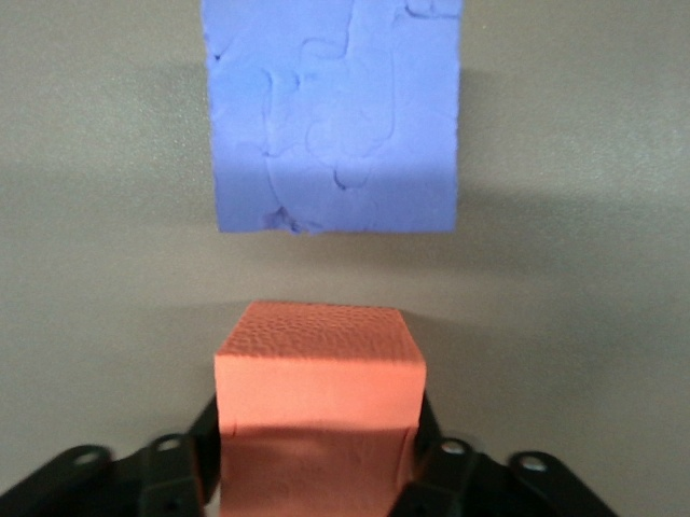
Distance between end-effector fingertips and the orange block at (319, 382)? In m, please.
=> 0.056
